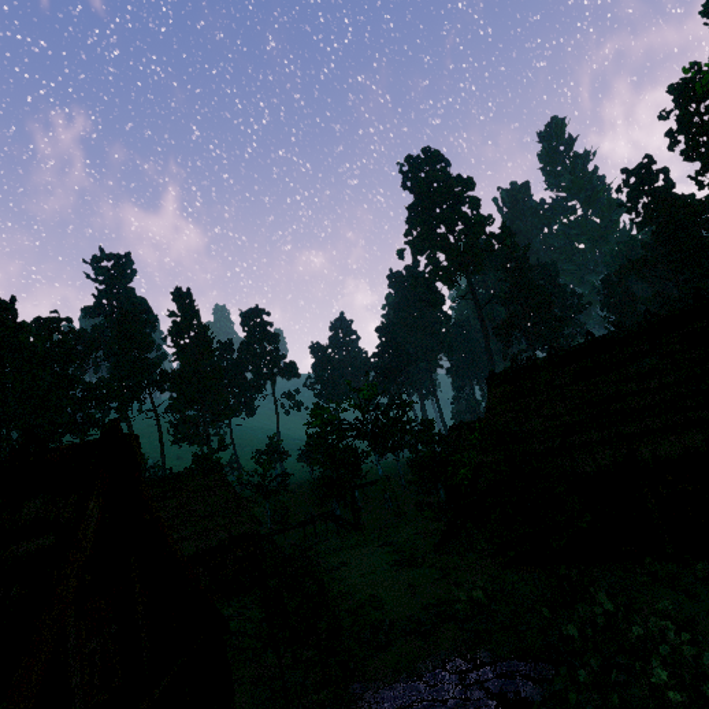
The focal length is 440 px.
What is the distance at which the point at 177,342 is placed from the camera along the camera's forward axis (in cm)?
6526

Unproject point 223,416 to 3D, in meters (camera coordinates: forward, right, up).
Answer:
(64.24, -19.33, -9.07)

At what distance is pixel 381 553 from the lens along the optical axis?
2525 cm

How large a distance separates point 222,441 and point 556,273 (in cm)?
6080

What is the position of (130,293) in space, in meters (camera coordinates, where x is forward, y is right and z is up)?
(71.33, -36.64, 10.07)

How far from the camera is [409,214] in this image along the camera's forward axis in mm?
75886

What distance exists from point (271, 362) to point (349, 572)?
54396mm

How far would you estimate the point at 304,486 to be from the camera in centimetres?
6183

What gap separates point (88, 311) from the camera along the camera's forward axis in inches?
2762

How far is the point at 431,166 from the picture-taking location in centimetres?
7793

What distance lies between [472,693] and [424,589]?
6.31 metres

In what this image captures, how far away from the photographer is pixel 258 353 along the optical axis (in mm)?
73533

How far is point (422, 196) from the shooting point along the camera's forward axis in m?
74.8

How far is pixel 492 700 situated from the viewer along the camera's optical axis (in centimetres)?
1163

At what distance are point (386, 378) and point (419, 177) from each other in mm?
35948

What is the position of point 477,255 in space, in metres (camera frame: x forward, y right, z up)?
(66.54, 18.43, 15.09)
